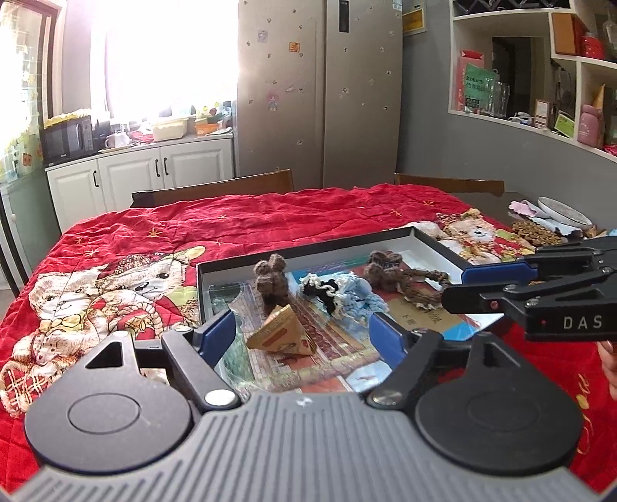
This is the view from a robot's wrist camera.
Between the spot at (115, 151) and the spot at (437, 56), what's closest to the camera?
The spot at (437, 56) is nearer the lens.

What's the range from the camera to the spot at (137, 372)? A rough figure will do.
That's 6 cm.

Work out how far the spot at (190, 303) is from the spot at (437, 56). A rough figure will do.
157 cm

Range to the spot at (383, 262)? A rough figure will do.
Roughly 34 cm.

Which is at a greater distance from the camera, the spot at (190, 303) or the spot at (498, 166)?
The spot at (498, 166) is further.

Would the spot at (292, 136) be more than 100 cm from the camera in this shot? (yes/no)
yes

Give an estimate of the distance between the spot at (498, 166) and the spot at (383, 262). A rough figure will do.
102 cm

